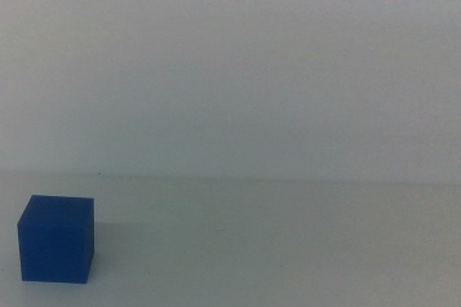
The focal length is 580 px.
<question>How wide do my fingers need to spread to hold the blue cube? Report lengths in mm. Tell me briefly.</question>
<answer>roughly 55mm</answer>
<question>Depth to the blue cube, please. Report lengths in mm. Tell me briefly.</question>
<answer>It's 432mm away.</answer>
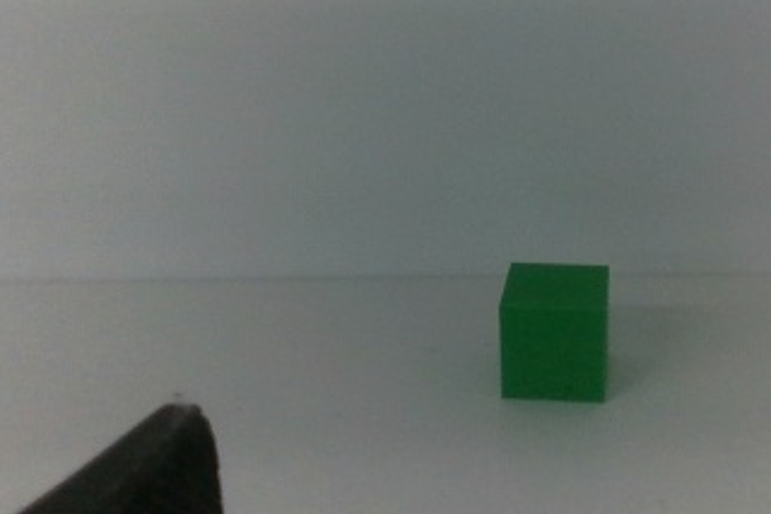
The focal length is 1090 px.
<question>How wide do my fingers need to spread to hold the green cube? Report lengths in mm. Tell me briefly.</question>
<answer>roughly 51mm</answer>
<question>Depth to the green cube, please. Report lengths in mm. Tell me briefly.</question>
<answer>It's 539mm away.</answer>
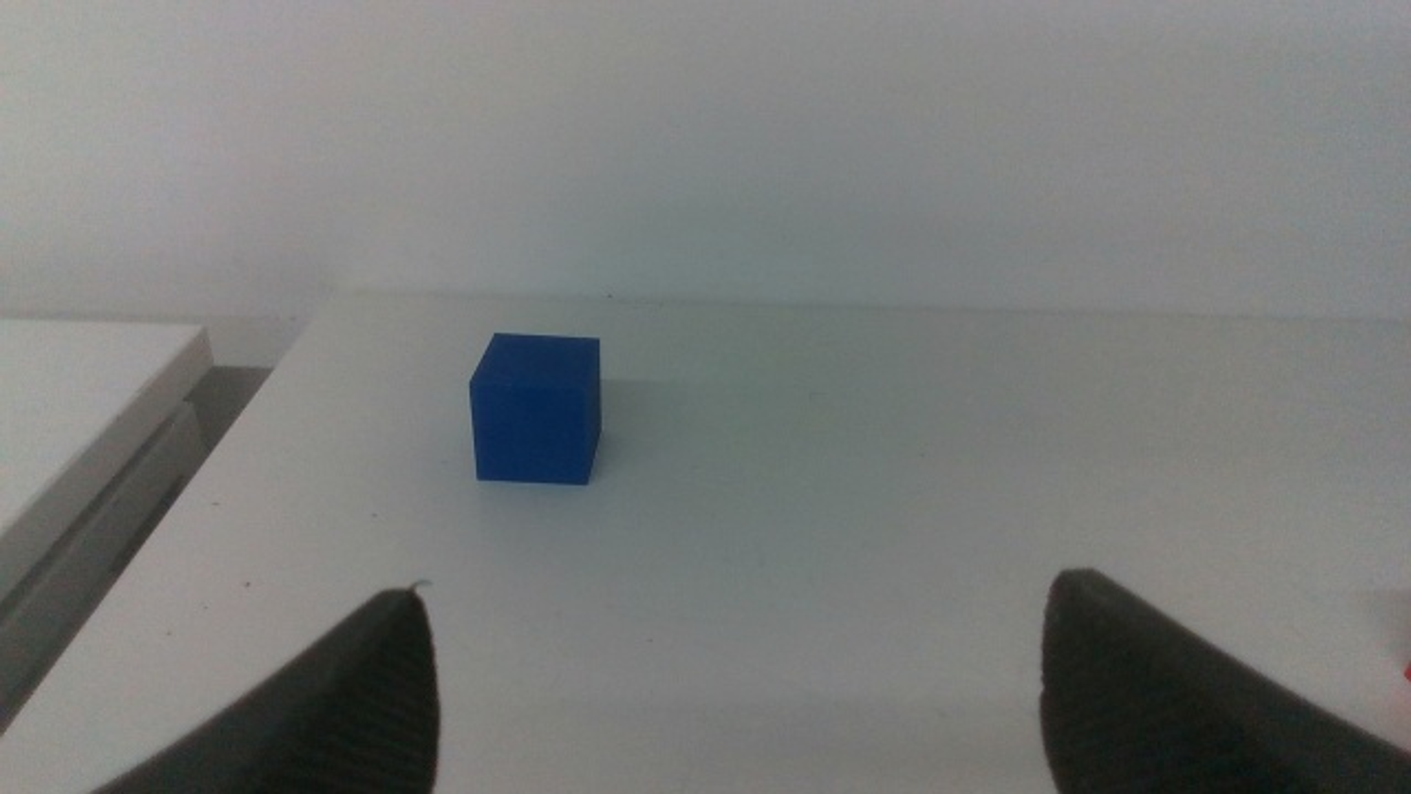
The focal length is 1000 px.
<question>Depth to the blue cube, please. Report lengths in mm. Tell me briefly.</question>
<answer>It's 431mm away.</answer>
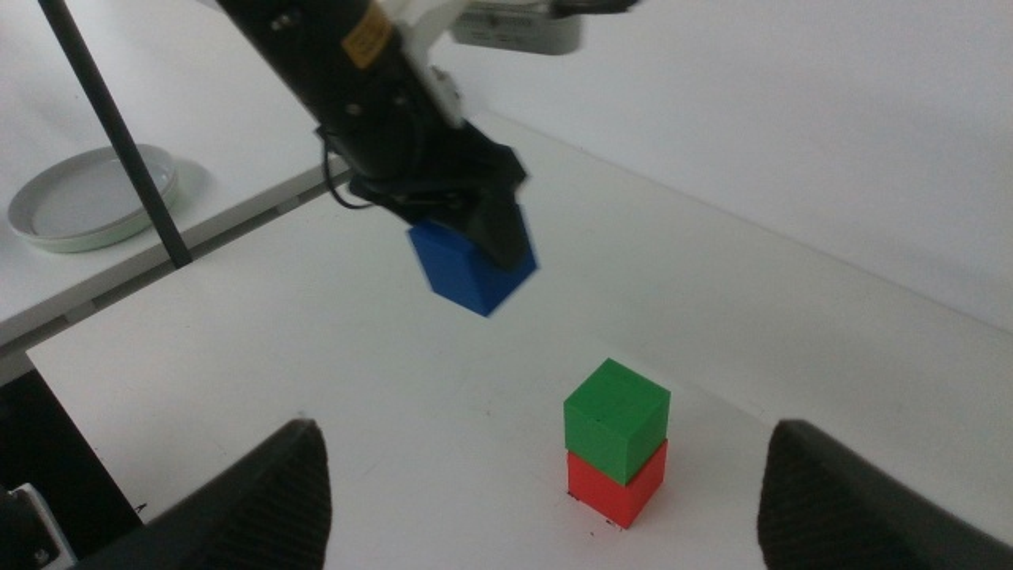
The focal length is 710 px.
<question>Depth to the dark stand pole, please. Report lengths in mm. Tell me briefly.</question>
<answer>It's 676mm away.</answer>
